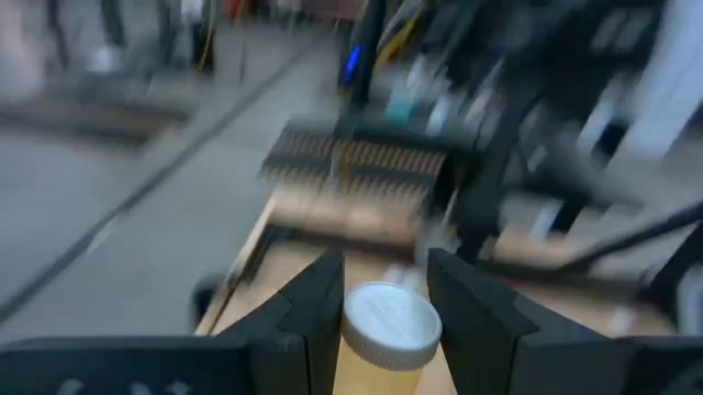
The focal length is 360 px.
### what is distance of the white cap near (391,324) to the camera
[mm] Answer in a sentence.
From where the picture was taken, the white cap near (391,324) is about 88 mm away.

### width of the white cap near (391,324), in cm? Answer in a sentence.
The breadth of the white cap near (391,324) is about 2.4 cm.

